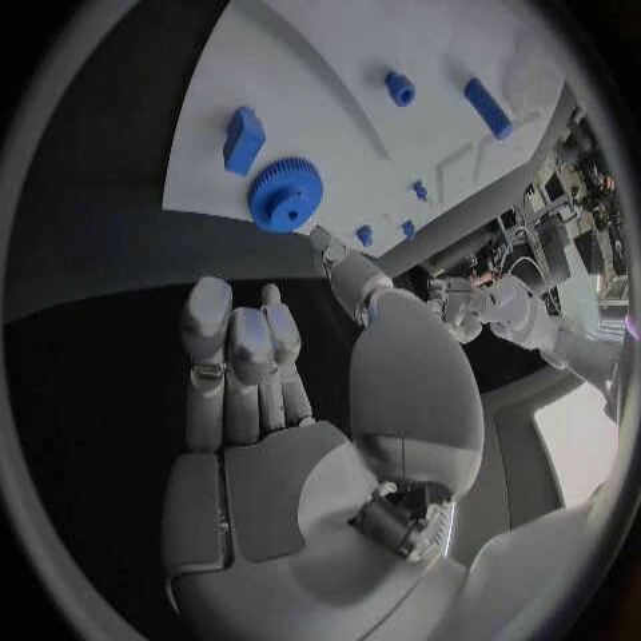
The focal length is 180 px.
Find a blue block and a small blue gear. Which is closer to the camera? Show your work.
Blue block: pixel (246, 136), depth ≈ 6.0 cm
Small blue gear: pixel (287, 192), depth ≈ 11.3 cm
Depths: 6.0 < 11.3
Answer: blue block
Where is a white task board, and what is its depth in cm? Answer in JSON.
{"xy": [374, 170], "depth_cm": 14.1}
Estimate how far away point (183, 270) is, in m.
0.166
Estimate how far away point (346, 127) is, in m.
0.095
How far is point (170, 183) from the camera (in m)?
0.079
